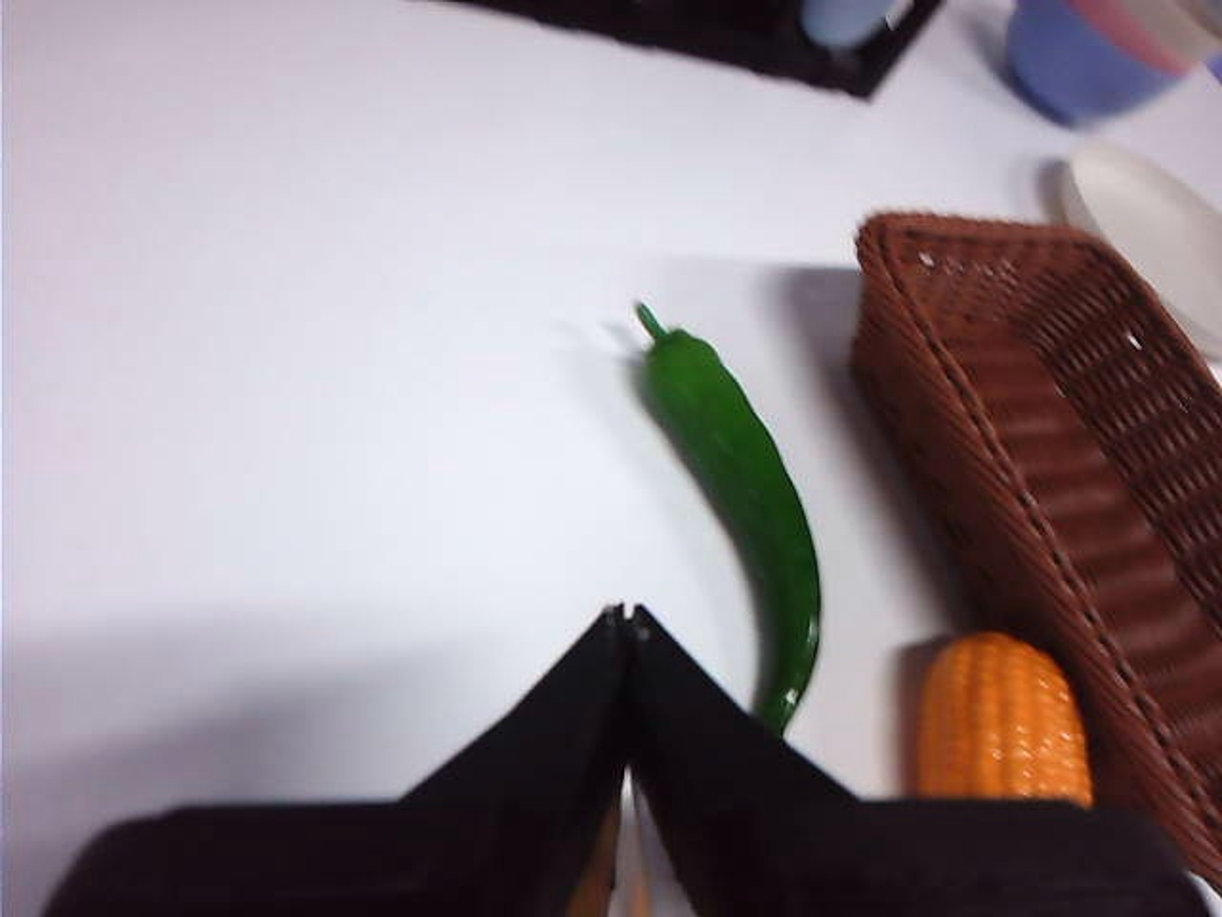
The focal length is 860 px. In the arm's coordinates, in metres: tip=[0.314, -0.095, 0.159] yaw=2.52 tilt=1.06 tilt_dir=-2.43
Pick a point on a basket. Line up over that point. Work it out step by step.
Basket: pixel (1051, 409)
Where the gripper would land: (427, 848)
Offset right in the picture ≈ 0.284 m
Offset up in the picture ≈ 0.233 m
Picture right, in the arm's axes = (cos(yaw), sin(yaw)) = (cos(2.52), sin(2.52)) = (-0.813, 0.582)
Picture up, in the arm's axes = (-sin(yaw), cos(yaw)) = (-0.582, -0.813)
Move = offset right · picture right + offset up · picture up = 0.284 · (-0.813, 0.582) + 0.233 · (-0.582, -0.813) = (-0.366, -0.024) m
New position = tip + move = (0.314, -0.095) + (-0.366, -0.024) = (-0.052, -0.119) m
Length of the move = √((-0.366)² + (-0.024)²) = 0.367 m
Lined up before the move (within 0.02 m)? 0.367 ≥ 0.02, so no
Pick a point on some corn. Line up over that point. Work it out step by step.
Corn: pixel (1003, 736)
Where the gripper would land: (427, 848)
Offset right in the picture ≈ 0.172 m
Offset up in the picture ≈ 0.040 m
Picture right, in the arm's axes = (cos(yaw), sin(yaw)) = (cos(2.52), sin(2.52)) = (-0.813, 0.582)
Picture up, in the arm's axes = (-sin(yaw), cos(yaw)) = (-0.582, -0.813)
Move = offset right · picture right + offset up · picture up = 0.172 · (-0.813, 0.582) + 0.040 · (-0.582, -0.813) = (-0.163, 0.068) m
New position = tip + move = (0.314, -0.095) + (-0.163, 0.068) = (0.151, -0.027) m
Length of the move = √((-0.163)² + 0.068²) = 0.177 m
Lined up before the move (within 0.02 m)? 0.177 ≥ 0.02, so no
